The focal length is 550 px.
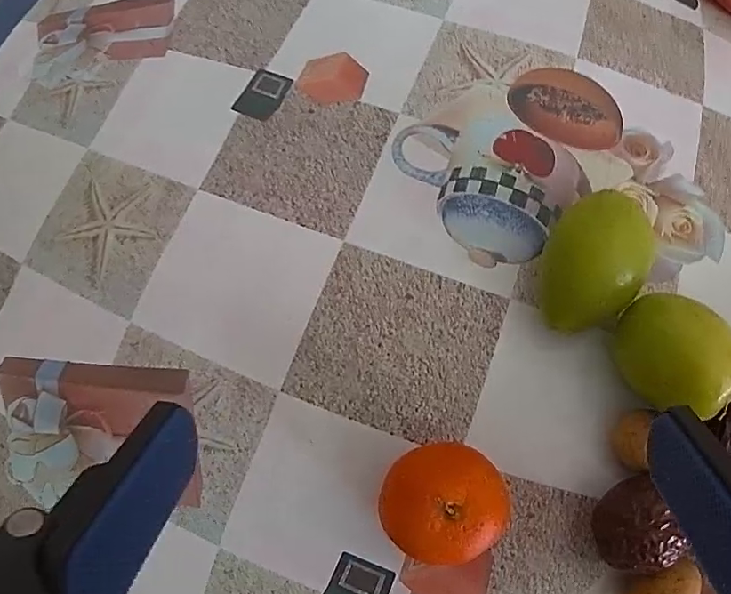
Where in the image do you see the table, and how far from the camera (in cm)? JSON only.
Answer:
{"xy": [249, 297], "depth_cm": 20.3}

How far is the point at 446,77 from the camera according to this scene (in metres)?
0.227

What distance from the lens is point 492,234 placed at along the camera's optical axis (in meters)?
0.206

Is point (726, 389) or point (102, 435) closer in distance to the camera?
point (726, 389)

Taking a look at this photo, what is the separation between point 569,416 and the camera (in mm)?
183

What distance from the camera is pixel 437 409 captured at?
0.187m

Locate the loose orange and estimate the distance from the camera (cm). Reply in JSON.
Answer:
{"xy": [445, 503], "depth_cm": 14.7}

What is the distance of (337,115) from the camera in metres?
0.222

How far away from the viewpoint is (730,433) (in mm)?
159

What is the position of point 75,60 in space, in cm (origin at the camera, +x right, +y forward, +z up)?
(-15.9, 24.3, 12.1)

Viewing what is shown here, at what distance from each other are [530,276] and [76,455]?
0.189 meters

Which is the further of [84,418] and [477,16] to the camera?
[477,16]

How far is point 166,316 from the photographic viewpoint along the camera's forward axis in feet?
0.662

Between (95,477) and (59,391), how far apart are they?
13.5cm

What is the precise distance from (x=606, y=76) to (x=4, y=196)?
295 millimetres

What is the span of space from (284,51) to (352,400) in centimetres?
16.0

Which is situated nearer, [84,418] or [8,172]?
[84,418]

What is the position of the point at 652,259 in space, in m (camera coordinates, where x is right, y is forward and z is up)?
(0.099, 0.171, 0.012)

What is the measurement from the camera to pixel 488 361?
192 millimetres
